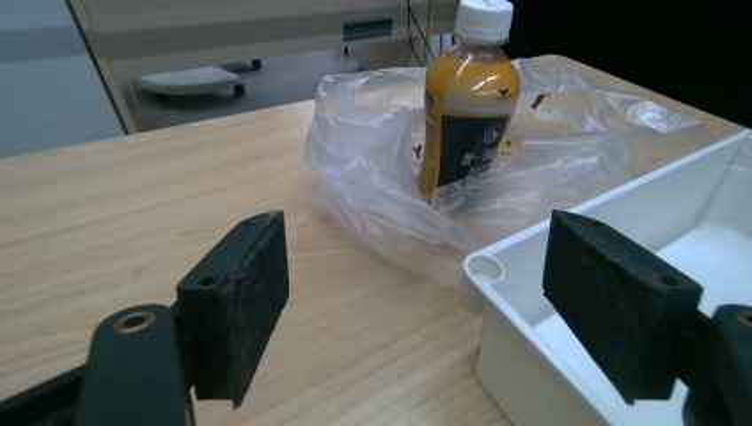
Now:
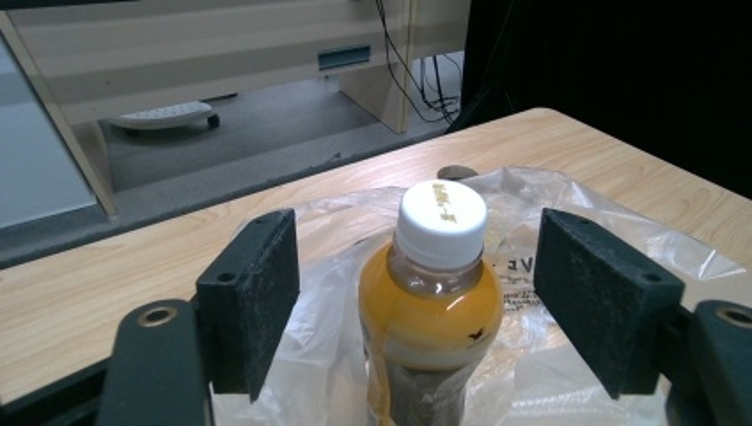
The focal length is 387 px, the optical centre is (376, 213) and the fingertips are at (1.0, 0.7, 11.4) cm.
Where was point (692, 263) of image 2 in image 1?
[661, 121]
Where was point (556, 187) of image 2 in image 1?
[560, 78]
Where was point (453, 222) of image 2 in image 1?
[492, 7]
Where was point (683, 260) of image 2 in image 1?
[655, 119]
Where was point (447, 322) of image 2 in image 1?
[486, 80]
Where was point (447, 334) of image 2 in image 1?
[486, 87]
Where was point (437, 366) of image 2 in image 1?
[477, 114]
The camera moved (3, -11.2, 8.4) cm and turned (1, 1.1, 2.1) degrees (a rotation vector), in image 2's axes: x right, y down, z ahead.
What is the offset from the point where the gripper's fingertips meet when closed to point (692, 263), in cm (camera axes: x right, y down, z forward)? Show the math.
Same point in image 1: (661, 121)
Lens distortion: small
Corrected for the turn = (661, 121) rotated by (-1, -1.1, -2.1) degrees = (645, 119)
Shift in y = 119 - 263 = -144 px
Pixels from centre = 119 - 213 = -94 px
Depth = (focal length * move down - pixels from centre * move ahead) / shift = (387 * (-11.2) - (-94) * 8.4) / (-144) = (-4334.4 - (-789.6)) / (-144) = -3544.8 / (-144) = 24.6 cm
Right of the camera ≈ 20.4 cm
Down from the camera ≈ 3.2 cm
Offset = (right, down, depth) - fingertips = (20.4, 3.2, 24.6) - (1.0, 0.7, 11.4) = (19.4, 2.5, 13.2) cm
If I closed now, would that point be between the fingertips? no
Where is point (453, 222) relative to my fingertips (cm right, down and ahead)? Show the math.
Same point in image 1: (492, 7)
Lens distortion: small
Corrected for the turn = (492, 7) rotated by (-1, -1.1, -2.1) degrees = (476, 13)
Shift in y = 13 - 222 = -209 px
Pixels from centre = 13 - 213 = -200 px
Depth = (focal length * move down - pixels from centre * move ahead) / shift = (387 * (-11.2) - (-200) * 8.4) / (-209) = (-4334.4 - (-1680)) / (-209) = -2654.4 / (-209) = 12.7 cm
Right of the camera = (x - centre x) * depth / focal length = (453 - 376) * 12.7 / 387 = 2.5 cm
Down from the camera = (y - centre y) * depth / focal length = (222 - 213) * 12.7 / 387 = 0.3 cm
Offset = (right, down, depth) - fingertips = (2.5, 0.3, 12.7) - (1.0, 0.7, 11.4) = (1.5, -0.4, 1.3) cm
If I closed now, would that point be between the fingertips? maybe
